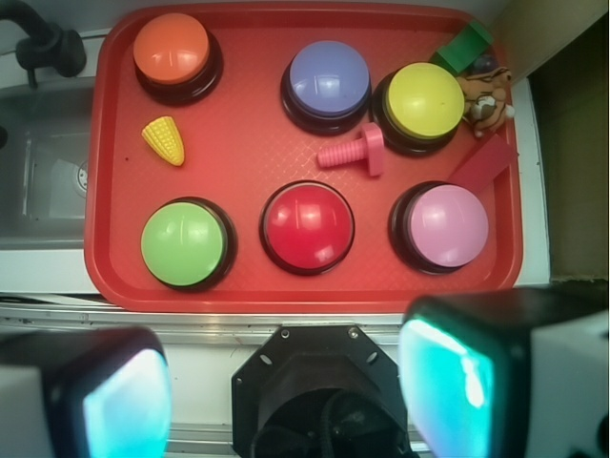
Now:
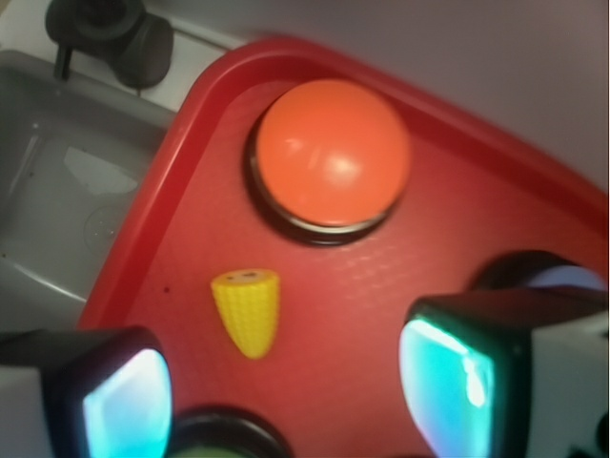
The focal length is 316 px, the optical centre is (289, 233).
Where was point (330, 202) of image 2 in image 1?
[176, 66]
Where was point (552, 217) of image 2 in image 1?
[319, 31]
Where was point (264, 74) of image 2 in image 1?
[132, 35]
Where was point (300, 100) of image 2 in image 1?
[145, 31]
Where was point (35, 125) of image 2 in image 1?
[28, 132]
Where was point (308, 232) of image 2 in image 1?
[178, 91]
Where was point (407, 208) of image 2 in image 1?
[232, 63]
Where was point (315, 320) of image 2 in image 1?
[207, 138]
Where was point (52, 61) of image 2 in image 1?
[27, 82]
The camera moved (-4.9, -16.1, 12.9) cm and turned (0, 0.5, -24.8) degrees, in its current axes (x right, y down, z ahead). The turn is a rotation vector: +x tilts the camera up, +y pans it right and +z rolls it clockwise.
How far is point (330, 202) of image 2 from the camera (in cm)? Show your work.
Match in image 1: (176, 66)
Lens distortion: small
Without the rotation = (176, 66) rotated by (0, -0.5, 24.8) degrees = (254, 33)
Shift in y = 33 - 202 = -169 px
Pixels from centre = 33 - 233 = -200 px
Depth = (focal length * move down - pixels from centre * move ahead) / shift = (316 * (-16.1) - (-200) * 12.9) / (-169) = (-5087.6 - (-2580)) / (-169) = -2507.6 / (-169) = 14.8 cm
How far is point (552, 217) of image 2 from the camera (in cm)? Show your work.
Match in image 1: (319, 31)
Lens distortion: too large to triangulate
Estimated depth ≈ 17.7 cm
